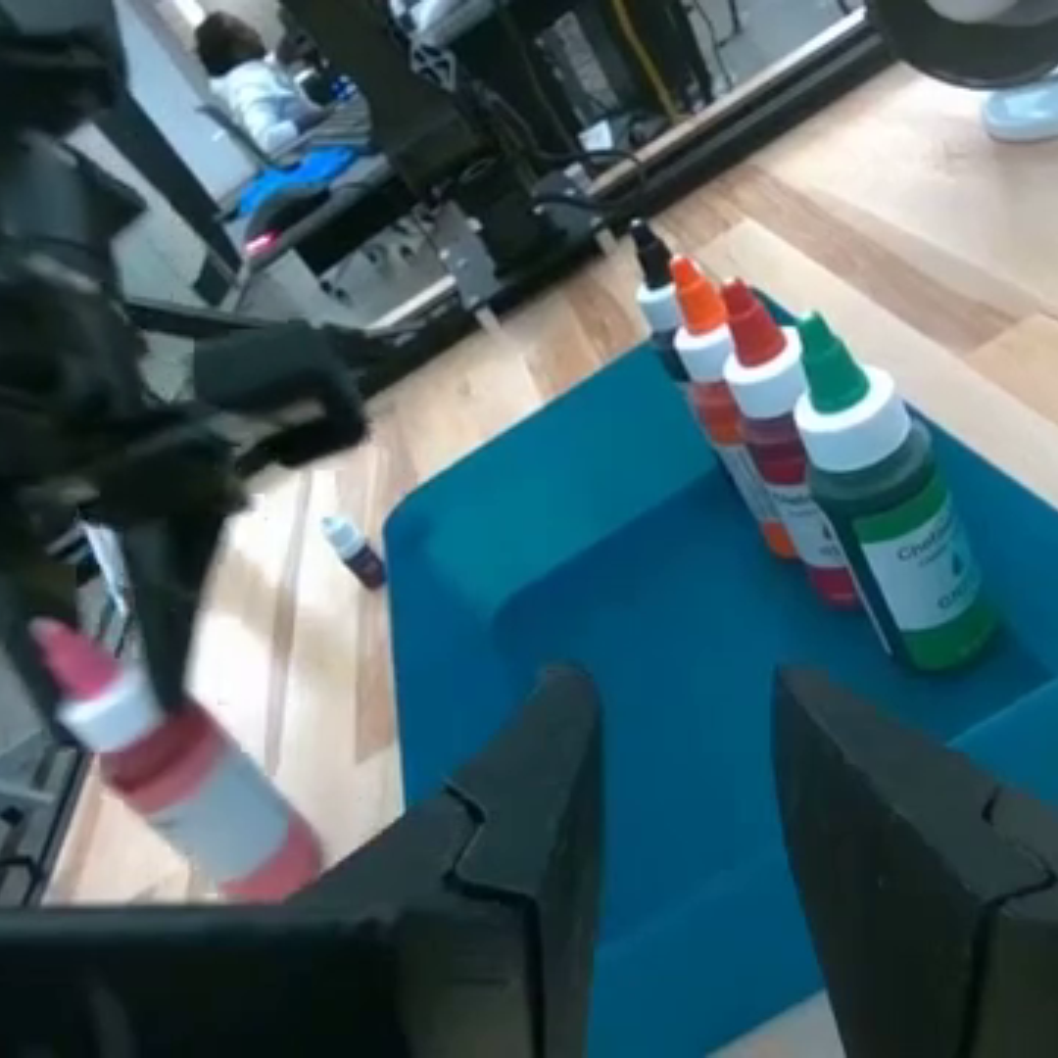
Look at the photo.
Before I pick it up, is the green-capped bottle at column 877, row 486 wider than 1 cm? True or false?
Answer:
true
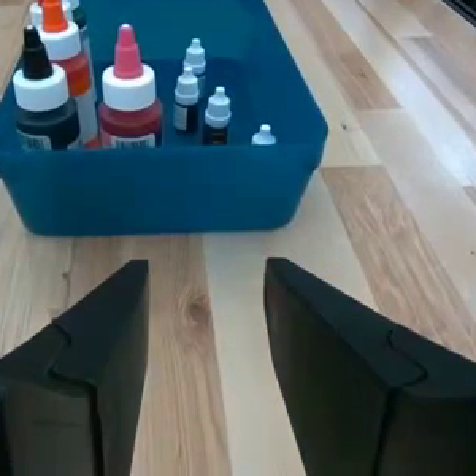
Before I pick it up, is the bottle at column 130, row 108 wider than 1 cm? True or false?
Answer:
true
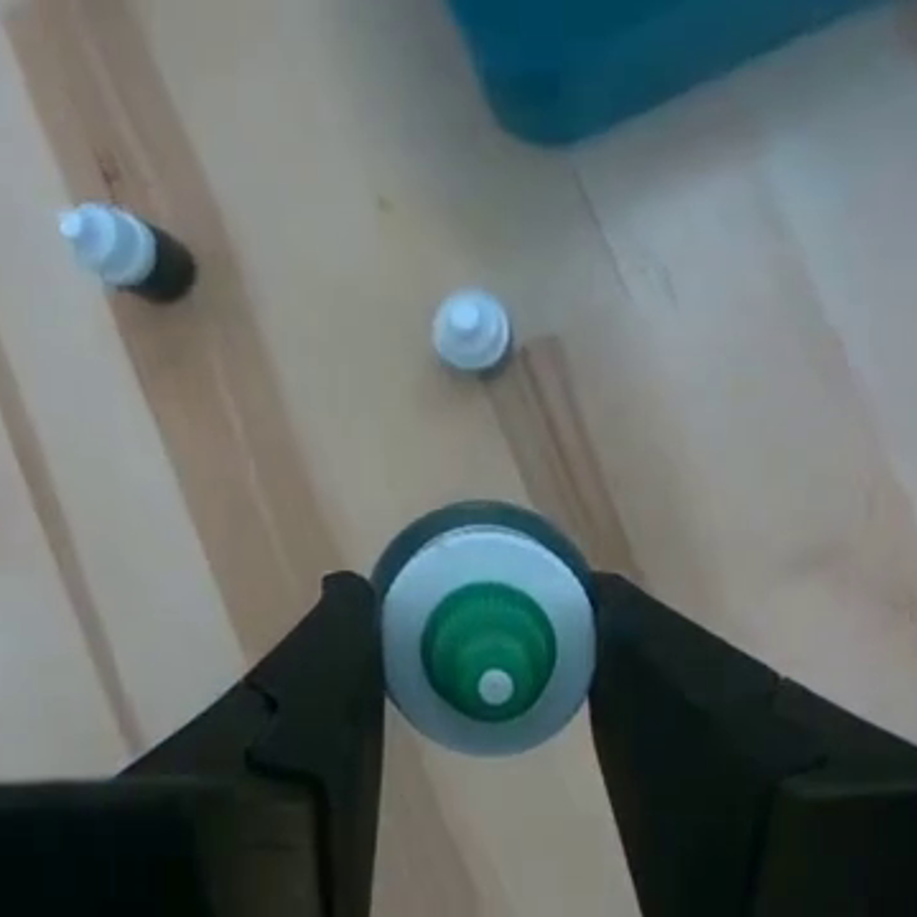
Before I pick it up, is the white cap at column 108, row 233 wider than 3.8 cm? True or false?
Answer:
false
